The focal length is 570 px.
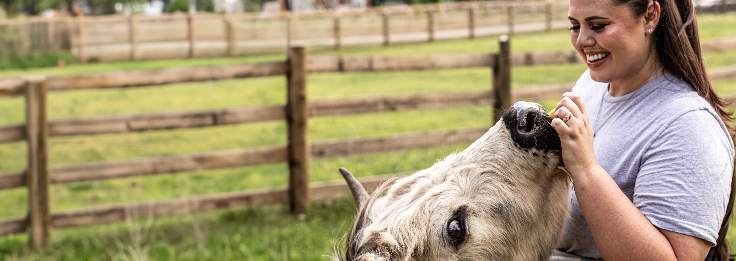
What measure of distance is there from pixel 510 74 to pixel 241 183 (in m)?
3.14

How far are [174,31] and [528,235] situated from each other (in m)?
19.4

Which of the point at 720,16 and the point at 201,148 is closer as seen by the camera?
the point at 201,148

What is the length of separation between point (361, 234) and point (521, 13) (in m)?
23.7

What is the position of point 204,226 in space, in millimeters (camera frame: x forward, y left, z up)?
(4800, 1370, -800)

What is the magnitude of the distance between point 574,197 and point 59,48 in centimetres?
1888

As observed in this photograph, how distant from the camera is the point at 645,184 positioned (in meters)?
1.55

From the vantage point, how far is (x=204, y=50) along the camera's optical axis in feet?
63.2

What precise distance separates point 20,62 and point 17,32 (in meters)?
1.42

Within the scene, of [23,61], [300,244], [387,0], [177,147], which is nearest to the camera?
[300,244]

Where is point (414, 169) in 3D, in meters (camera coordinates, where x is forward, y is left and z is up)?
(6.11, -0.50, -0.41)

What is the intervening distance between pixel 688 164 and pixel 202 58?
18.8 metres

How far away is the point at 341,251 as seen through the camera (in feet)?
7.24

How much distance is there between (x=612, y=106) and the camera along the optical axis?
1859 millimetres

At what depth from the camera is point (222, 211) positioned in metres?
5.02

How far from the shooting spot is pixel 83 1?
34.4 metres

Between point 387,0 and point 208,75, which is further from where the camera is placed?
point 387,0

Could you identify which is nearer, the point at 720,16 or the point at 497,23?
the point at 720,16

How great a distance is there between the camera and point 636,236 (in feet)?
4.72

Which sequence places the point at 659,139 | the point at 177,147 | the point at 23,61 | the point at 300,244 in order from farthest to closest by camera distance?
the point at 23,61, the point at 177,147, the point at 300,244, the point at 659,139

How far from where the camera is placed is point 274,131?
880 centimetres

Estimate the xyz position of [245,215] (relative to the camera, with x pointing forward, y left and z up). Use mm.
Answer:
(5040, 1082, -749)

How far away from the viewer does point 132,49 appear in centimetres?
1860
